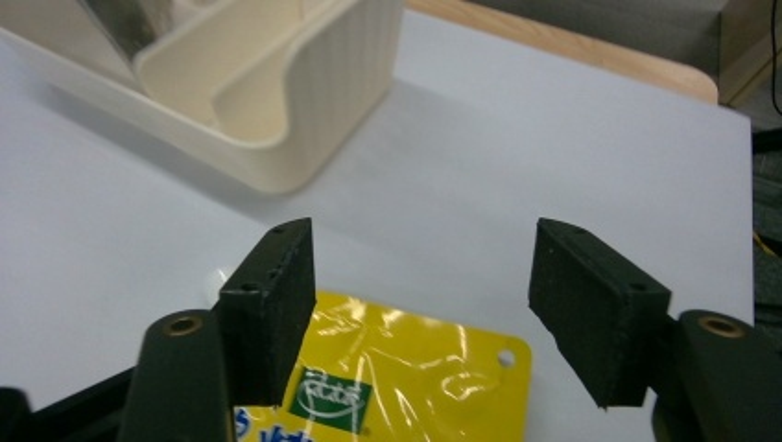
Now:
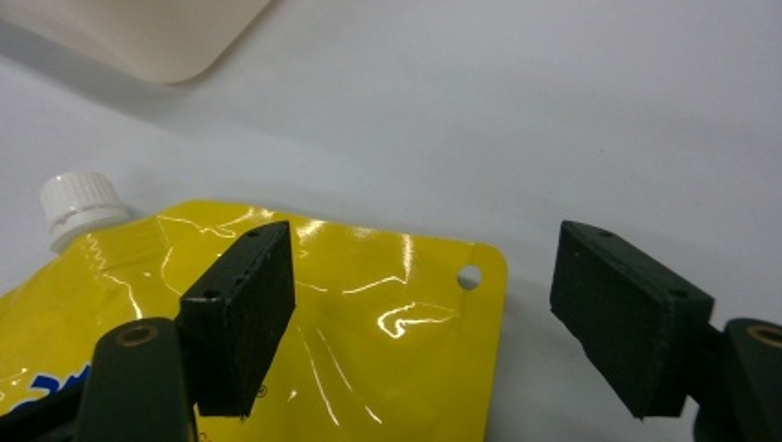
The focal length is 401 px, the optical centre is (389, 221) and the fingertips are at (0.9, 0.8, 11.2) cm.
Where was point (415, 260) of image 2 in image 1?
[468, 343]
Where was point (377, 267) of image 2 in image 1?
[442, 347]
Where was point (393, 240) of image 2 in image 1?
[452, 328]
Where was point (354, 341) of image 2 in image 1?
[432, 402]
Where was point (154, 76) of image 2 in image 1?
[267, 187]
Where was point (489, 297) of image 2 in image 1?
[520, 374]
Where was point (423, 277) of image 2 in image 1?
[474, 356]
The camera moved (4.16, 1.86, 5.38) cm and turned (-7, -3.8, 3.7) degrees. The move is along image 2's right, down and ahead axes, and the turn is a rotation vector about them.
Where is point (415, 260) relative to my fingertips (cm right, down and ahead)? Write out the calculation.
Match in image 1: (468, 343)
Lens distortion: small
With the camera's turn undone = (468, 343) rotated by (7, 3.8, -3.7) degrees = (499, 287)
Shift in x = 499 - 415 = 84 px
Pixels from centre = 499 - 389 = 110 px
Depth = (focal length × move right - pixels from centre × move ahead) / shift = (401 × 4.16 - 110 × 5.38) / 84 = (1668.16 - 591.8) / 84 = 1076.36 / 84 = 12.8 cm
Right of the camera = (x - centre x) × depth / focal length = (415 - 389) × 12.8 / 401 = 0.8 cm
Down from the camera = (y - centre y) × depth / focal length = (260 - 221) × 12.8 / 401 = 1.2 cm
Offset = (right, down, depth) - fingertips = (0.8, 1.2, 12.8) - (0.9, 0.8, 11.2) = (-0.1, 0.4, 1.6) cm
Between the fingers? maybe
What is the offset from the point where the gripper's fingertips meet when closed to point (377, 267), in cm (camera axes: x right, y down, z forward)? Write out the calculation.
Match in image 1: (442, 347)
Lens distortion: small
With the camera's turn undone = (442, 347) rotated by (7, 3.8, -3.7) degrees = (474, 292)
Shift in x = 474 - 377 = 97 px
Pixels from centre = 474 - 389 = 85 px
Depth = (focal length × move right - pixels from centre × move ahead) / shift = (401 × 4.16 - 85 × 5.38) / 97 = (1668.16 - 457.3) / 97 = 1210.86 / 97 = 12.5 cm
Right of the camera = (x - centre x) × depth / focal length = (377 - 389) × 12.5 / 401 = -0.4 cm
Down from the camera = (y - centre y) × depth / focal length = (267 - 221) × 12.5 / 401 = 1.4 cm
Offset = (right, down, depth) - fingertips = (-0.4, 1.4, 12.5) - (0.9, 0.8, 11.2) = (-1.3, 0.6, 1.3) cm
Between the fingers? maybe
